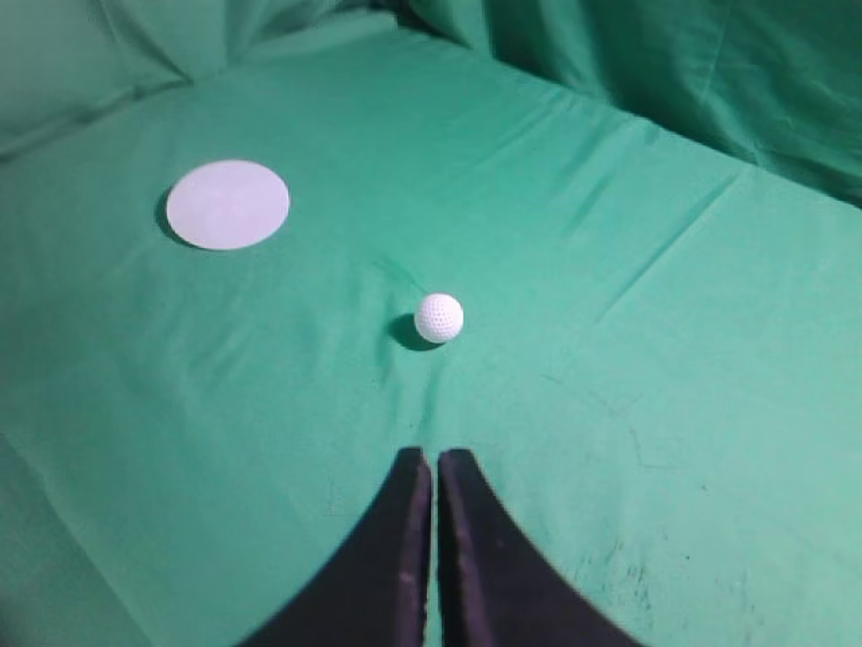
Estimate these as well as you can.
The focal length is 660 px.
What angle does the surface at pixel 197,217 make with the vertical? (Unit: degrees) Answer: Approximately 85 degrees
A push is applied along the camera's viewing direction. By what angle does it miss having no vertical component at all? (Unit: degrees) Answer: Approximately 49 degrees
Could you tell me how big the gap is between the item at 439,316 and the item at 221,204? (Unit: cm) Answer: Approximately 20.4 centimeters
